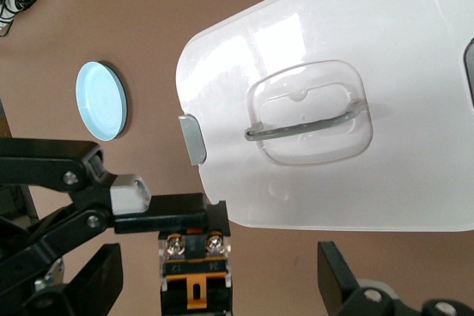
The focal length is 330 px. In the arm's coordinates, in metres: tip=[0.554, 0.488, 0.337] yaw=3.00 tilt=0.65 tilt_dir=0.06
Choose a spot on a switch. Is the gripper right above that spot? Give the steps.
Switch: pixel (192, 281)
Going straight down, the gripper lands at: (219, 248)
Offset right in the image ≈ 0.003 m
Offset up in the image ≈ -0.004 m
Image right, in the arm's axes = (cos(yaw), sin(yaw)) = (cos(3.00), sin(3.00)) = (-0.990, 0.141)
Image up, in the arm's axes = (-sin(yaw), cos(yaw)) = (-0.141, -0.990)
Move = offset right * image right + offset up * image up = 0.003 * (-0.990, 0.141) + (-0.004) * (-0.141, -0.990) = (-0.002, 0.004) m
New position = tip + move = (0.554, 0.488) + (-0.002, 0.004) = (0.552, 0.492) m
Length of the move = sqrt((-0.002)^2 + 0.004^2) = 0.004 m
Lined up (within 0.02 m)? 0.004 < 0.02, so yes
